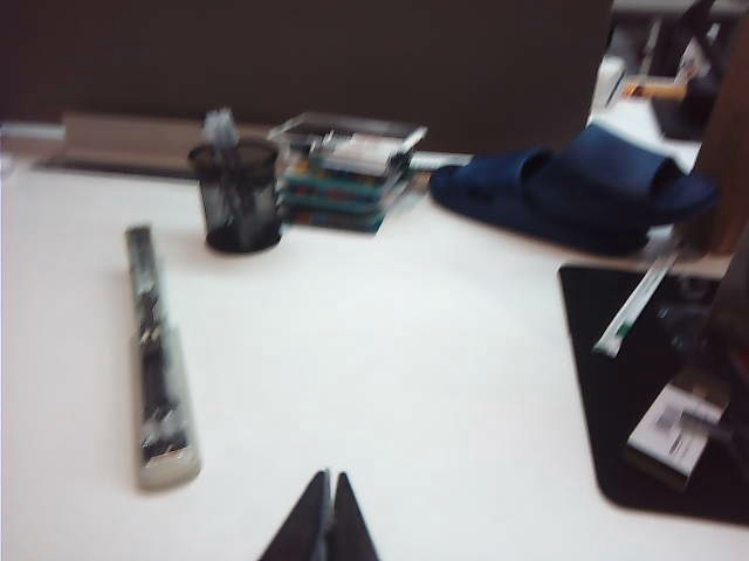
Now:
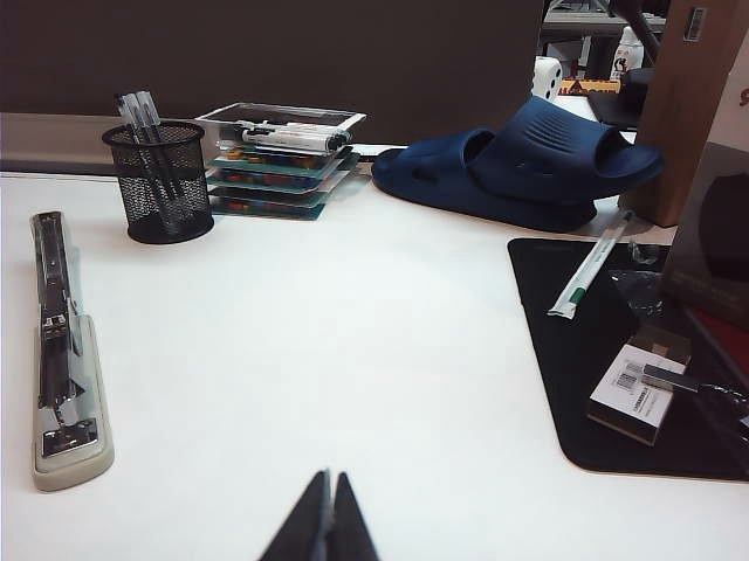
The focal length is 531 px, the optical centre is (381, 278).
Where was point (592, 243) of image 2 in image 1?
[642, 275]
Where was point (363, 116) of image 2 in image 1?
[424, 130]
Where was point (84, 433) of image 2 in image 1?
[178, 439]
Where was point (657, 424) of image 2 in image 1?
[688, 472]
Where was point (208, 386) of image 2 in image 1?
[280, 400]
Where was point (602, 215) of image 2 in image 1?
[655, 241]
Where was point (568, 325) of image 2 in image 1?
[611, 363]
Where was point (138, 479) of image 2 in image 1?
[223, 484]
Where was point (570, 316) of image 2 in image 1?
[614, 354]
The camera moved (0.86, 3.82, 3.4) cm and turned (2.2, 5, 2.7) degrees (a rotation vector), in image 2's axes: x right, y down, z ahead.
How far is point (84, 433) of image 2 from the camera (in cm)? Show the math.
In image 1: (178, 439)
Lens distortion: small
With the camera's turn undone = (178, 439) rotated by (-2.2, -5, -2.7) degrees = (129, 479)
Parallax in y = 479 - 433 = 46 px
Pixels from centre = 479 - 278 = 201 px
Depth = (focal length * move down - pixels from centre * move ahead) / parallax = (531 * 3.82 - 201 * 3.4) / 46 = (2028.42 - 683.4) / 46 = 1345.02 / 46 = 29.2 cm
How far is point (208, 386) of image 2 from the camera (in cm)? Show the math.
In image 1: (280, 400)
Lens distortion: small
With the camera's turn undone = (280, 400) rotated by (-2.2, -5, -2.7) degrees = (236, 430)
Parallax in y = 430 - 386 = 44 px
Pixels from centre = 430 - 278 = 152 px
Depth = (focal length * move down - pixels from centre * move ahead) / parallax = (531 * 3.82 - 152 * 3.4) / 44 = (2028.42 - 516.8) / 44 = 1511.62 / 44 = 34.4 cm
